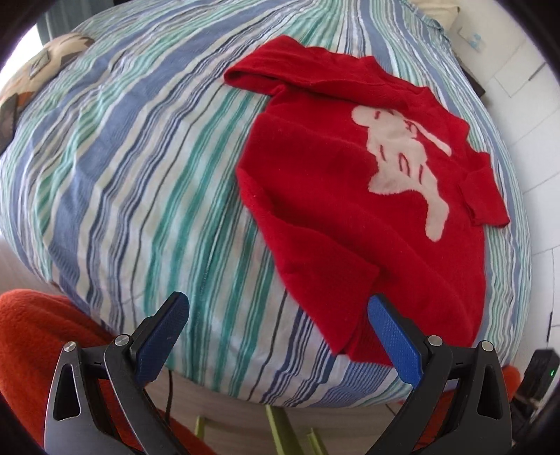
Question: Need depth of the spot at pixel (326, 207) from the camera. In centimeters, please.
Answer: 17.1 centimeters

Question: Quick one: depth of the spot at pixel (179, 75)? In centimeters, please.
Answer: 20.9 centimeters

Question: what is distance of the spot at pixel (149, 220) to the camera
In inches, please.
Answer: 6.2 inches

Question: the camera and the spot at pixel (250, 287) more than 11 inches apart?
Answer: no

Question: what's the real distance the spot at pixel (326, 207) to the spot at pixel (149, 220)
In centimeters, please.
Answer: 14.7 centimeters

